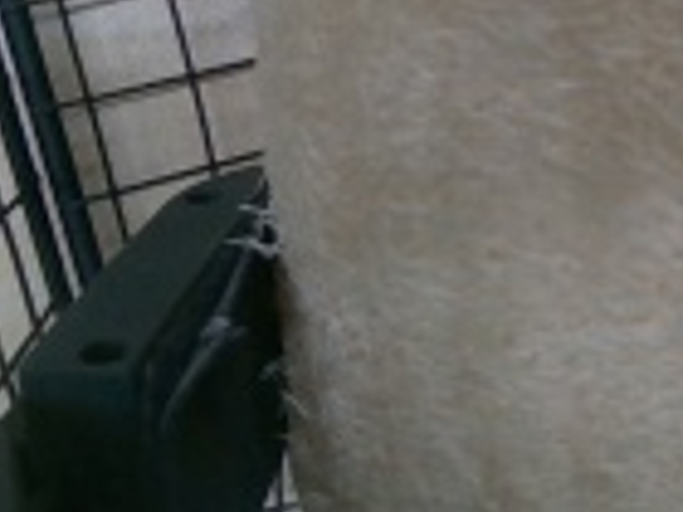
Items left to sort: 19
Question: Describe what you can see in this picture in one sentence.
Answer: A blurry close-up shows a fuzzy beige surface filling the right side, with a dark part with round holes touching it on the left and a dark wire grid behind.

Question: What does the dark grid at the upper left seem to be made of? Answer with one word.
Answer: Metal

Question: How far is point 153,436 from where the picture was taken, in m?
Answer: 0.07 meters

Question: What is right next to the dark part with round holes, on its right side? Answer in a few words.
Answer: A fuzzy beige surface

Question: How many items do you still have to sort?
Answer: I have 19 items left to sort.

